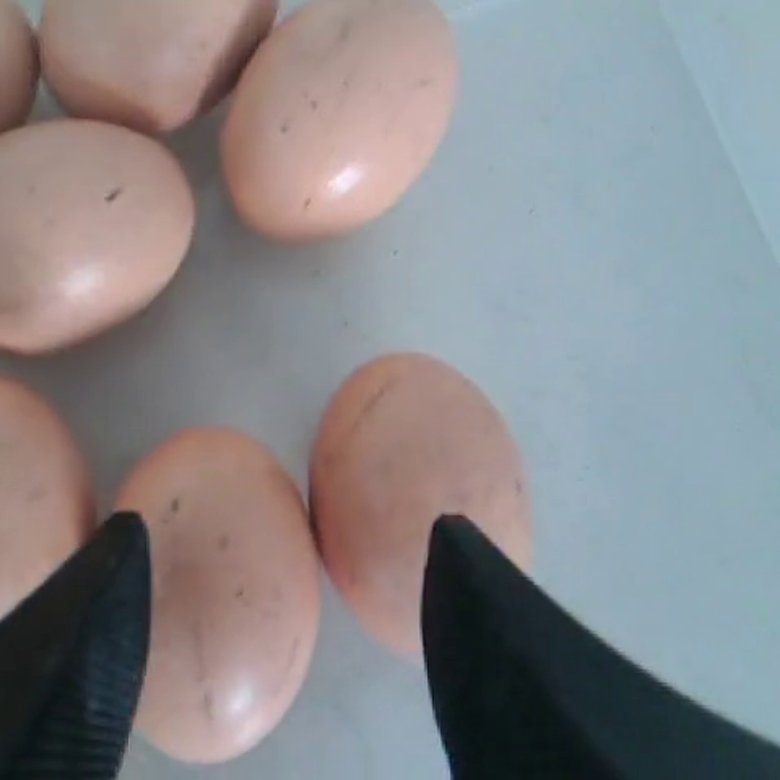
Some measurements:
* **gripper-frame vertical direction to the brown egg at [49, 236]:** up
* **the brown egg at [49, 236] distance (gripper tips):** 0.071 m
